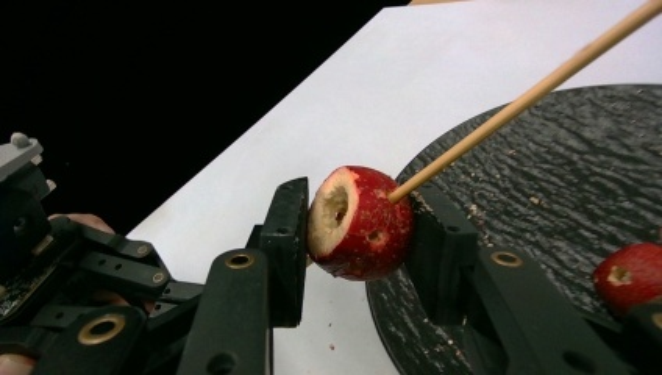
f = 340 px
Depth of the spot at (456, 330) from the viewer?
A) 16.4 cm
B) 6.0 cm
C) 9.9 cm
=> A) 16.4 cm
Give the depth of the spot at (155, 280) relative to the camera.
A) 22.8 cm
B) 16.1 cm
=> B) 16.1 cm
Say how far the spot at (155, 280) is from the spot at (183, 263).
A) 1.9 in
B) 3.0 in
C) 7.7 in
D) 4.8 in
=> C) 7.7 in
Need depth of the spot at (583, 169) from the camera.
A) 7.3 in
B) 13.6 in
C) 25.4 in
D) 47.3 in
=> A) 7.3 in
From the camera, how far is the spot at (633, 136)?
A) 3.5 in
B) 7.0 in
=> B) 7.0 in
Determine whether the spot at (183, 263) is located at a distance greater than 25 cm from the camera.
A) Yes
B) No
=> A) Yes
